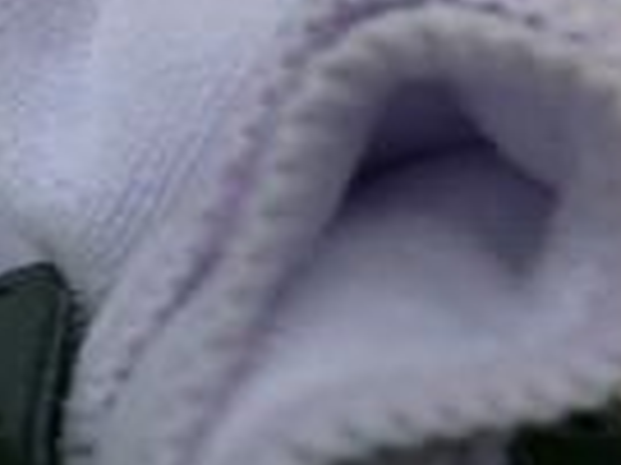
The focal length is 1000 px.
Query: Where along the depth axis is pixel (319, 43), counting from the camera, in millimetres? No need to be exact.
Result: 78
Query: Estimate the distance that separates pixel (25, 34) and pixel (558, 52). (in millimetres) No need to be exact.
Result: 63
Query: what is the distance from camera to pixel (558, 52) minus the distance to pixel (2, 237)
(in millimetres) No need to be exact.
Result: -30
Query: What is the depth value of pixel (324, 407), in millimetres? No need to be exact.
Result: 73
